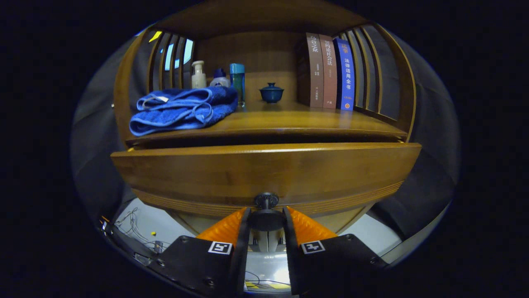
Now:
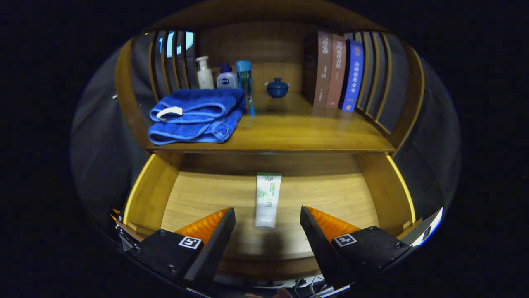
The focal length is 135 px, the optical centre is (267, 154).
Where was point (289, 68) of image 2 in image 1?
[282, 75]
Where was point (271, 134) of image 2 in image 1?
[263, 120]
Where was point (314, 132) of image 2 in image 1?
[315, 119]
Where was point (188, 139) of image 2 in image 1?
[167, 125]
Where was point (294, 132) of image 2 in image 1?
[292, 119]
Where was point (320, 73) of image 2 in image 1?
[313, 71]
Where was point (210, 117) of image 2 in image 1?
[195, 103]
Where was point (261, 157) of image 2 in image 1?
hidden
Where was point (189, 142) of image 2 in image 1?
[169, 130]
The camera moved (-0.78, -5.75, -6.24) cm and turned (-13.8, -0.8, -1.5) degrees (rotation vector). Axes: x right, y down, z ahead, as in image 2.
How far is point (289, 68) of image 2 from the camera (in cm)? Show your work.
Match in image 1: (282, 75)
Lens distortion: too large to triangulate
Depth by eye ≈ 37.7 cm
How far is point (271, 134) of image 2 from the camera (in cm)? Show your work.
Match in image 1: (263, 120)
Lens distortion: too large to triangulate
Depth by eye ≈ 22.8 cm
